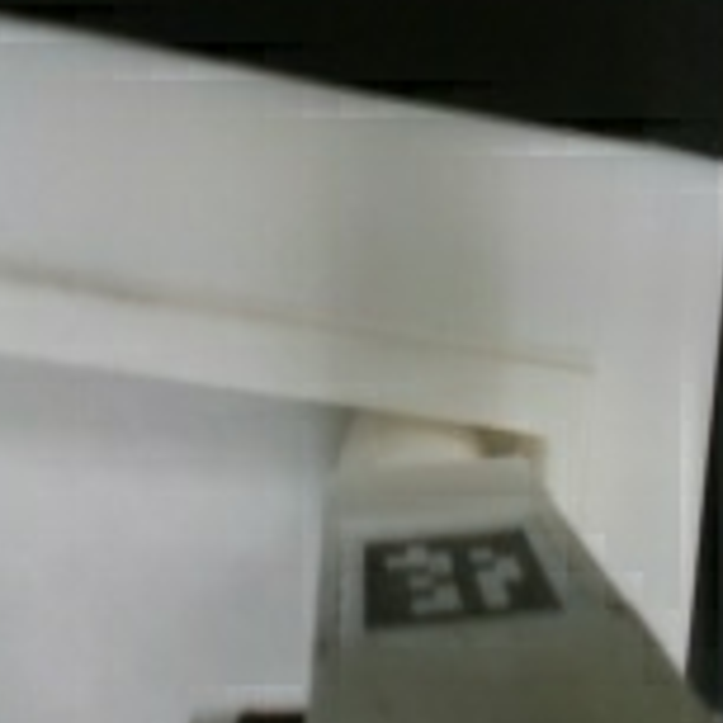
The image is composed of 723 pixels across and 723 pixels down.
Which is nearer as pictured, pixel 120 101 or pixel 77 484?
pixel 120 101

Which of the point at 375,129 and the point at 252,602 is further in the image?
the point at 252,602

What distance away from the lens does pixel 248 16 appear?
140 millimetres

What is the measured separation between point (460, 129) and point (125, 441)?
0.247 ft

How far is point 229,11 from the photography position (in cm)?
14.0

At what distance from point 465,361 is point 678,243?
0.036m

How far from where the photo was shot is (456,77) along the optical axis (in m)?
0.141

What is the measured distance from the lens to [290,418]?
14.8 cm

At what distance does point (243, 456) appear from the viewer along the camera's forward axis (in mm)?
149

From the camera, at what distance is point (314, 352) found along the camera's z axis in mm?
119

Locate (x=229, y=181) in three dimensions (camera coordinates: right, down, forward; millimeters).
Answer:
(-20, -15, 116)

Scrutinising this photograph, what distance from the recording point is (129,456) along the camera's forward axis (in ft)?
0.488

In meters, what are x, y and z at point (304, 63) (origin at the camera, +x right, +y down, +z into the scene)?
(-0.010, -0.031, 0.141)

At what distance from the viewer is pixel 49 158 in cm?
11.6

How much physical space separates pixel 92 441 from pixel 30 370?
0.043 ft

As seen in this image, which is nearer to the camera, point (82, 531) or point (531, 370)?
point (531, 370)

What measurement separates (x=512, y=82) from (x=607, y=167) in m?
0.031

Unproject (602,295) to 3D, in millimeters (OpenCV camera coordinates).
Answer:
(39, -6, 118)

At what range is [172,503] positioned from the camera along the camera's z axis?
0.150m
